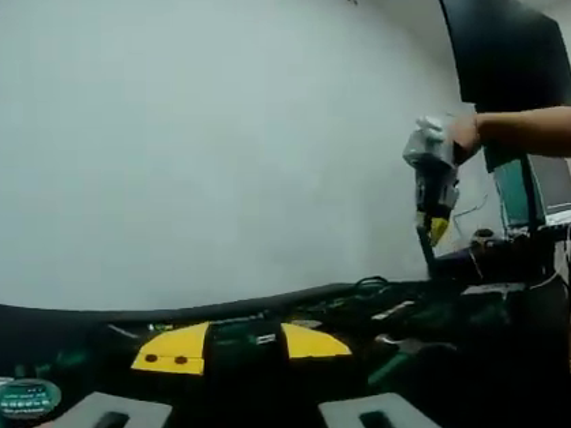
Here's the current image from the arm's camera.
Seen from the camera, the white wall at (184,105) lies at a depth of 695 millimetres.
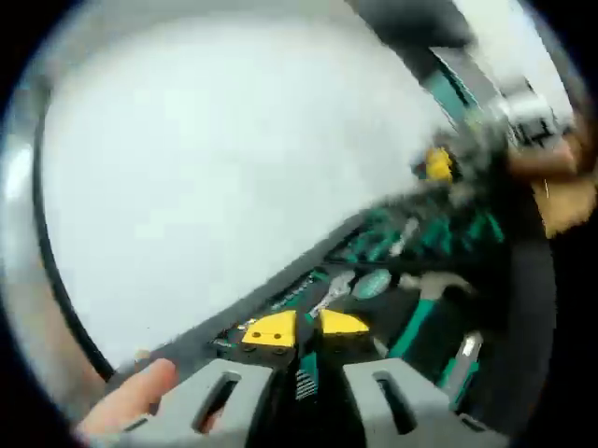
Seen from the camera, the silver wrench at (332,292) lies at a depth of 297 millimetres.
